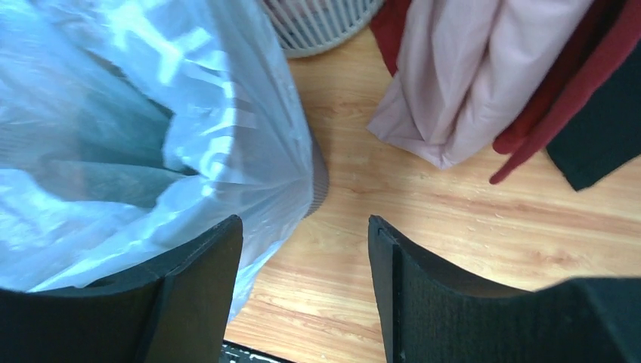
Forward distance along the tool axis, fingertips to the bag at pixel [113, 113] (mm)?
That'd be 172 millimetres.
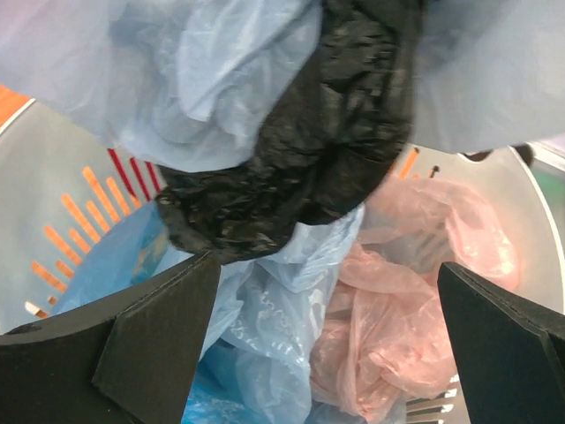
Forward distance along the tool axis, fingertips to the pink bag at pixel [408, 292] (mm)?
That'd be 68 millimetres.
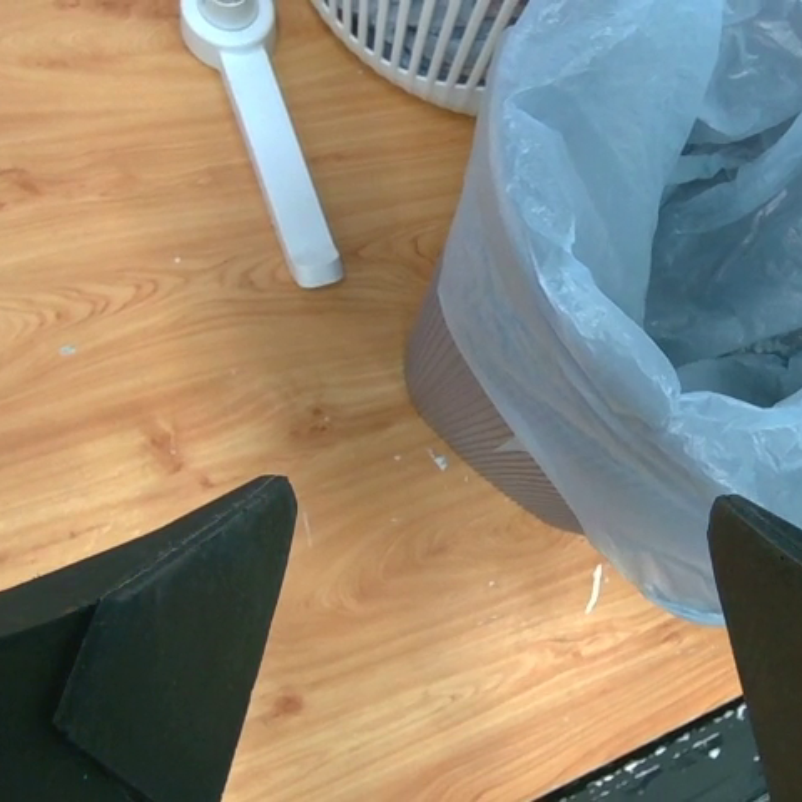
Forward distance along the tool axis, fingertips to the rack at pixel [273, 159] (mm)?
That'd be 327 millimetres.
